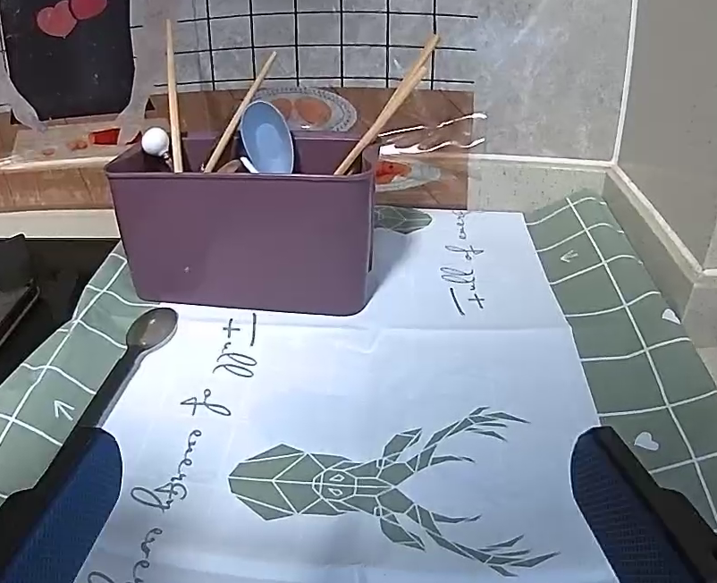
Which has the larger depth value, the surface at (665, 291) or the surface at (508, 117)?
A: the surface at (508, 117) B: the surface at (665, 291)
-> A
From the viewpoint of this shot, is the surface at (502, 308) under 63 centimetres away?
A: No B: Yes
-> B
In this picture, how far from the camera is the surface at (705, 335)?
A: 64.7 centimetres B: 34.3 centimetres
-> B
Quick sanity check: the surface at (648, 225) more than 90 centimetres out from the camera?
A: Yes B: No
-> B
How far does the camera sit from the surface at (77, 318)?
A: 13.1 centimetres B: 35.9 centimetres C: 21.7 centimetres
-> B
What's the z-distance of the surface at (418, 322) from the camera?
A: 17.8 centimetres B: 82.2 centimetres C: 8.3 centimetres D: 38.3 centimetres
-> D
